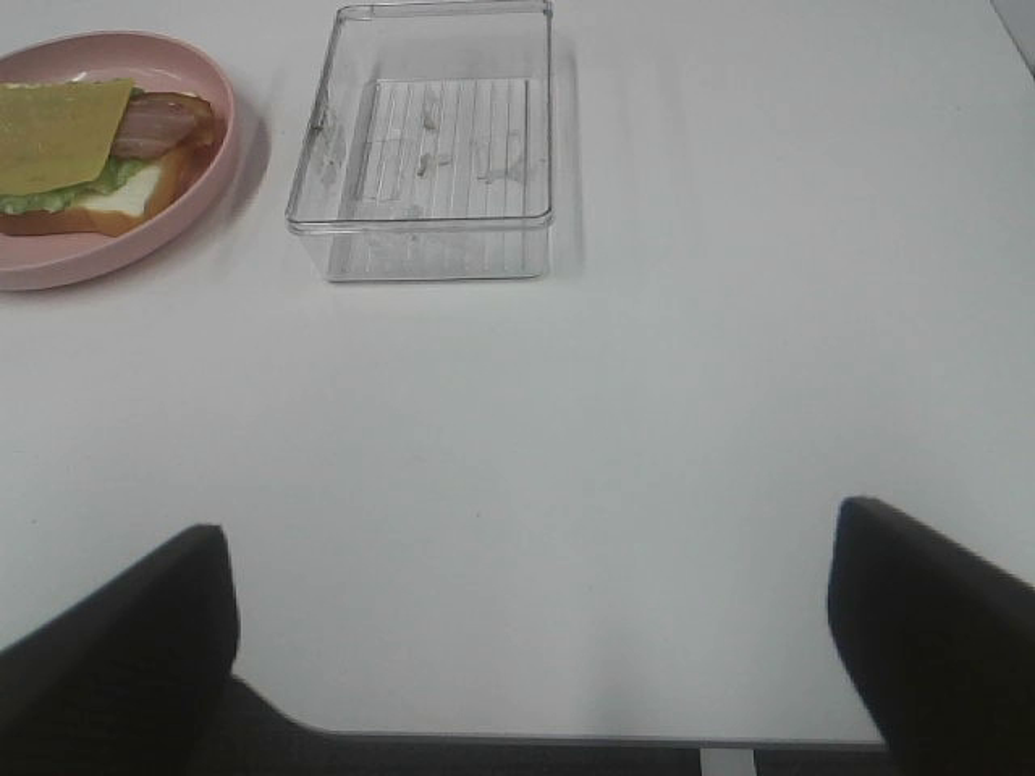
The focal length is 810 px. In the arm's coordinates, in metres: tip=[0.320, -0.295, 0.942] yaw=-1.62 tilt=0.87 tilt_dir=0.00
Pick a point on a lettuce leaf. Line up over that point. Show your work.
Lettuce leaf: pixel (117, 170)
Spot straight below the gripper: (534, 712)
Gap right in the picture ≈ -0.226 m
Gap up in the picture ≈ 0.278 m
Picture right, in the arm's axes = (cos(yaw), sin(yaw)) = (cos(-1.62), sin(-1.62)) = (-0.049, -0.999)
Picture up, in the arm's axes = (-sin(yaw), cos(yaw)) = (0.999, -0.049)
Move = gap right × picture right + gap up × picture up = -0.226 × (-0.049, -0.999) + 0.278 × (0.999, -0.049) = (0.289, 0.212) m
Goal = tip + move = (0.320, -0.295) + (0.289, 0.212) = (0.609, -0.083) m
Length of the move = √(0.289² + 0.212²) = 0.358 m
Lined up to begin with (within 0.02 m)? 0.358 ≥ 0.02, so no
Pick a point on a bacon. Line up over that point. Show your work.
Bacon: pixel (159, 120)
Spot straight below the gripper: (534, 712)
Gap right in the picture ≈ -0.209 m
Gap up in the picture ≈ 0.313 m
Picture right, in the arm's axes = (cos(yaw), sin(yaw)) = (cos(-1.62), sin(-1.62)) = (-0.049, -0.999)
Picture up, in the arm's axes = (-sin(yaw), cos(yaw)) = (0.999, -0.049)
Move = gap right × picture right + gap up × picture up = -0.209 × (-0.049, -0.999) + 0.313 × (0.999, -0.049) = (0.323, 0.193) m
Goal = tip + move = (0.320, -0.295) + (0.323, 0.193) = (0.643, -0.102) m
Length of the move = √(0.323² + 0.193²) = 0.376 m
Lined up to begin with (within 0.02 m)? 0.376 ≥ 0.02, so no
